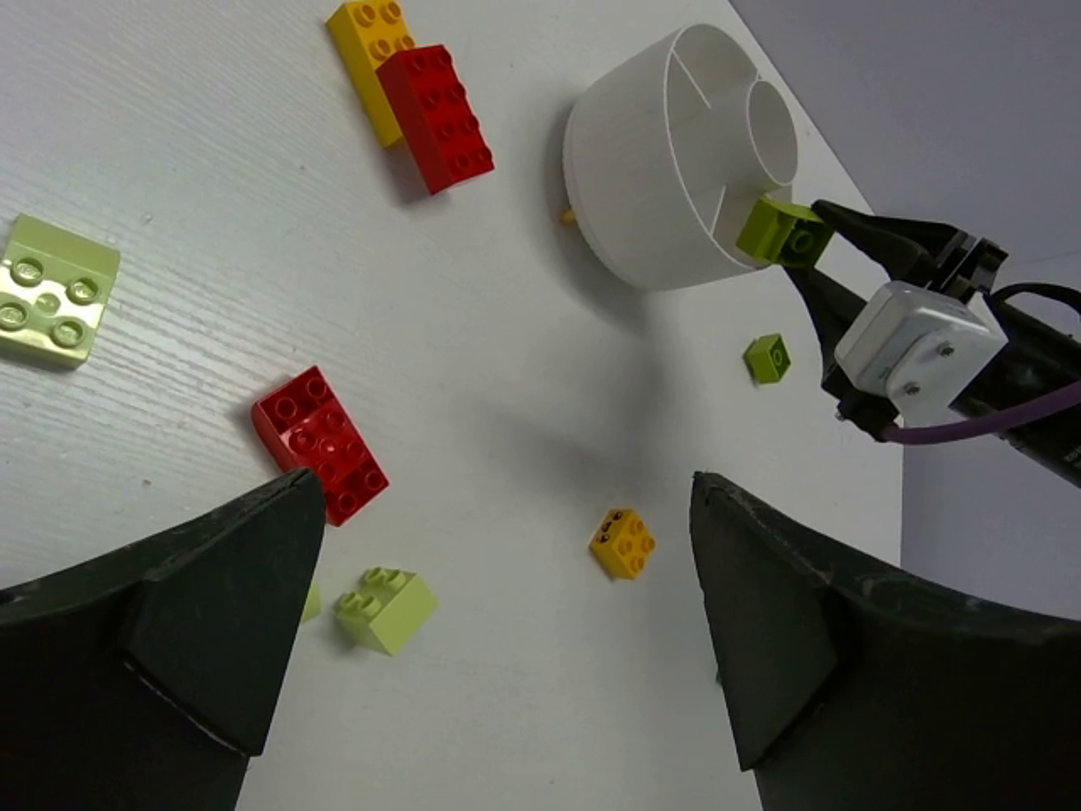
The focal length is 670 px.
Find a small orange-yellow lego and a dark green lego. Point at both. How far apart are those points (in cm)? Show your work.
Small orange-yellow lego: pixel (620, 544), depth ≈ 40.9 cm
Dark green lego: pixel (786, 235), depth ≈ 38.2 cm
Difference in the image plane ≈ 20.6 cm
Depth difference = 40.9 - 38.2 = 2.7 cm
Total distance = √(difference in the image plane² + depth difference²) = √(20.6² + 2.7²) = 20.8 cm
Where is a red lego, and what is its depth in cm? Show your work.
Location: (301, 423)
Edges: (280, 389), (357, 510)
Size in pixels = √((357 - 280)² + (510 - 389)²) = 143 px
Physical size ≈ 6.1 cm
Distance = focal length × physical size / size in pixels = 670 × 6.1 / 143 = 28.6 cm
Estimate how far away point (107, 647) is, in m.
0.074
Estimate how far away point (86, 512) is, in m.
0.237
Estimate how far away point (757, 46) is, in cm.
64.7
